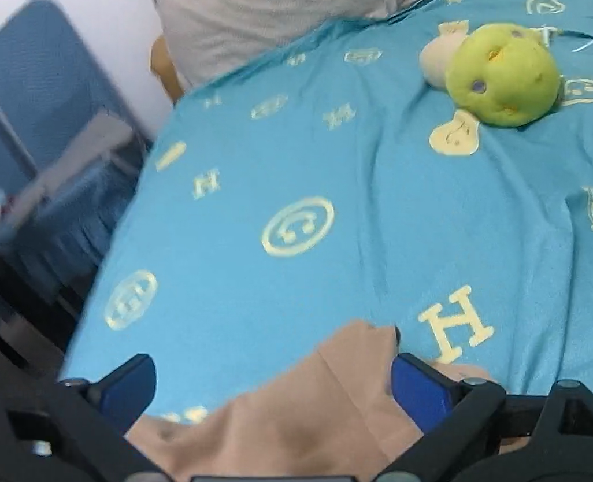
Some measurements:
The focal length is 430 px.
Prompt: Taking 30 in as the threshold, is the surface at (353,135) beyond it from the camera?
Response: no

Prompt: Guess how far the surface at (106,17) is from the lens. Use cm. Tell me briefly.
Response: The surface at (106,17) has a depth from the camera of 103 cm.

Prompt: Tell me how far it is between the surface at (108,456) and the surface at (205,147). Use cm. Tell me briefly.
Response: The real-world distance between the surface at (108,456) and the surface at (205,147) is approximately 67 cm.

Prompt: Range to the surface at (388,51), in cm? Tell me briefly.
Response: The z-distance from the camera to the surface at (388,51) is 68 cm.

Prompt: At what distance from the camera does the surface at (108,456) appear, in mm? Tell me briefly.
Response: In this image, the depth of the surface at (108,456) is roughly 59 mm.

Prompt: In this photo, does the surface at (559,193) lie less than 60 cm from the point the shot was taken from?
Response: yes

